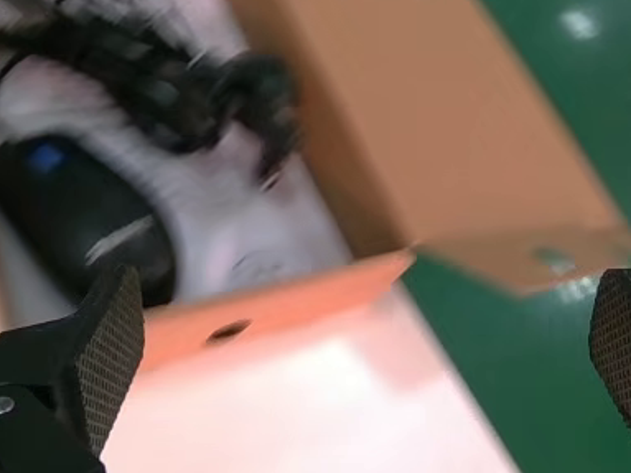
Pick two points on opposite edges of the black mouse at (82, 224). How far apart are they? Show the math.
True size ≈ 4.7 cm
Opposite edges: (37, 260), (131, 187)
Size in pixels = √((131 − 37)² + (260 − 187)²) = 119 px
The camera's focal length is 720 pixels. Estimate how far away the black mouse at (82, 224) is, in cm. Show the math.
Depth = focal length × true size / size in pixels = 720 × 4.7 / 119 = 28.4 cm
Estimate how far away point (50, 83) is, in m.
0.35
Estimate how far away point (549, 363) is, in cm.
43.7
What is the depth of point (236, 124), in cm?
36.1
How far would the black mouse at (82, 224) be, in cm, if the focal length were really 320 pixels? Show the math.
Depth = focal length × true size / size in pixels = 320 × 4.7 / 119 = 12.6 cm
